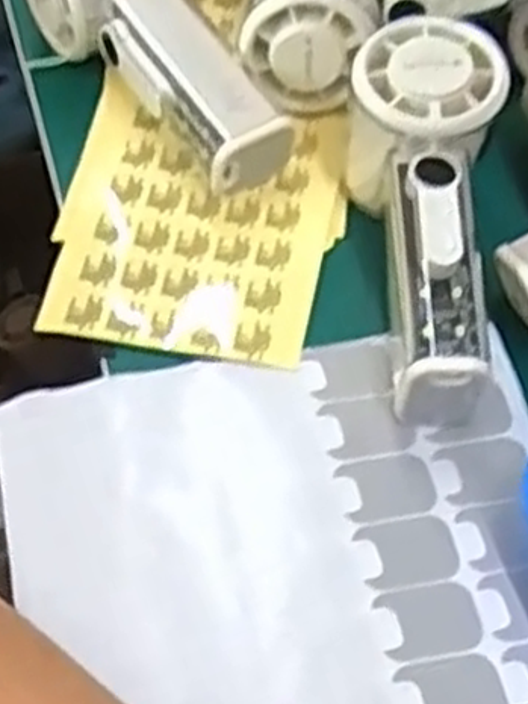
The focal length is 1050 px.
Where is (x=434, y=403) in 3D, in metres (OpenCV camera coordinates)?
(0.063, 0.020, 0.397)

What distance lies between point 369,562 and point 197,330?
0.114 metres

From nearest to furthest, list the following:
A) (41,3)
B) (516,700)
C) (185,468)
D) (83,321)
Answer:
(516,700), (185,468), (83,321), (41,3)

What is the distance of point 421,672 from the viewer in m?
0.335

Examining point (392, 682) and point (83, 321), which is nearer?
point (392, 682)

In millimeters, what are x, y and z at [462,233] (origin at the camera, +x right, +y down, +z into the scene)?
(71, -40, 396)

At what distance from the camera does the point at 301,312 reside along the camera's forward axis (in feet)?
1.392

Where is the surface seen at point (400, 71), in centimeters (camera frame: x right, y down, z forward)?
(5.0, -10.2, 42.1)

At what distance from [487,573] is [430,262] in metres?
0.112

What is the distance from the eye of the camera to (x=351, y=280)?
0.438 meters

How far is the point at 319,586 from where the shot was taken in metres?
0.351

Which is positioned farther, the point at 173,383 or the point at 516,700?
the point at 173,383

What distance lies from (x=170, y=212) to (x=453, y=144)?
0.387ft

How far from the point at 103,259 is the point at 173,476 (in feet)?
0.357

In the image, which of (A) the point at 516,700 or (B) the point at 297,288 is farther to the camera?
(B) the point at 297,288

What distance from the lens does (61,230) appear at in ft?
1.473

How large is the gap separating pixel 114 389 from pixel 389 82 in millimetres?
154

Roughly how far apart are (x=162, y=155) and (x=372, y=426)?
161 millimetres

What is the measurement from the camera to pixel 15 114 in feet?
3.794

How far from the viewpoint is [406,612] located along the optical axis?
348mm

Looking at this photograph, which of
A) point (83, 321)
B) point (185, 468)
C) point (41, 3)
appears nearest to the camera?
point (185, 468)

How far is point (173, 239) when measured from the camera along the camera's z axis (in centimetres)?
44.7

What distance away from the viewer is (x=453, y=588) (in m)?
0.353
